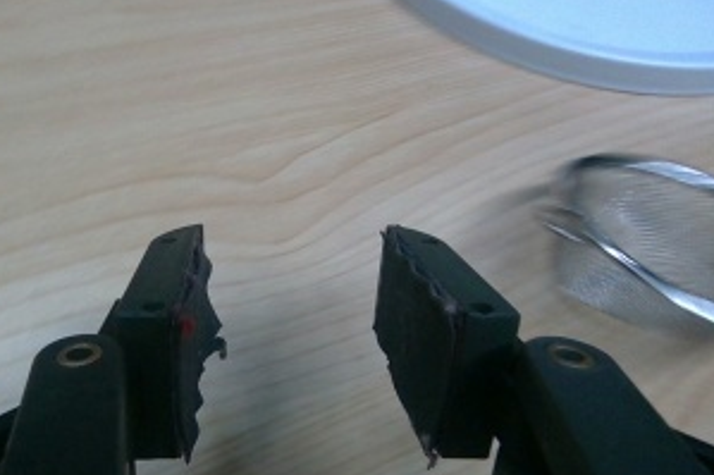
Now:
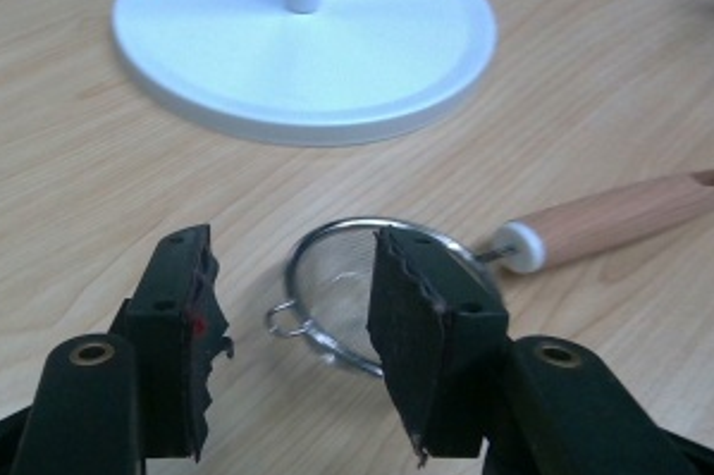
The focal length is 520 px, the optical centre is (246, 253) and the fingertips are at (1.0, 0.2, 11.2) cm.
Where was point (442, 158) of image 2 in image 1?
out of view
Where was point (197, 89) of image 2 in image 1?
out of view
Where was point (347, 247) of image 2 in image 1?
[619, 187]
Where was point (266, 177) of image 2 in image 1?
[515, 101]
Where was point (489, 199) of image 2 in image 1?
out of view
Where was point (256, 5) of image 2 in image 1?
out of view
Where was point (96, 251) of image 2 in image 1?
[316, 126]
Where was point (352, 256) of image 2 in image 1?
[628, 198]
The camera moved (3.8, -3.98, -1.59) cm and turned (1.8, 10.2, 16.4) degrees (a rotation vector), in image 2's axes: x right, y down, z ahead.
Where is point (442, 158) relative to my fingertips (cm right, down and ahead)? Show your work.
In image 1: out of view, so can't triangulate
Estimated depth ≈ 23.5 cm
Right of the camera = (x - centre x) · depth / focal length = (442 - 246) · 23.5 / 520 = 8.9 cm
Down from the camera = (y - centre y) · depth / focal length = (158 - 253) · 23.5 / 520 = -4.3 cm
From the fingertips = (right, down, depth) - fingertips = (8.9, -4.3, 23.5) - (1.0, 0.2, 11.2) = (7.9, -4.5, 12.3) cm
Would closing now pinch that exact spot? no
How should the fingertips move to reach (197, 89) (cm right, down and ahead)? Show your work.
In image 1: out of view, so can't triangulate
Estimated depth ≈ 24.8 cm
Right of the camera = (x - centre x) · depth / focal length = (197 - 246) · 24.8 / 520 = -2.3 cm
Down from the camera = (y - centre y) · depth / focal length = (89 - 253) · 24.8 / 520 = -7.8 cm
From the fingertips = (right, down, depth) - fingertips = (-2.3, -7.8, 24.8) - (1.0, 0.2, 11.2) = (-3.3, -8.0, 13.6) cm
Would closing now pinch that exact spot? no
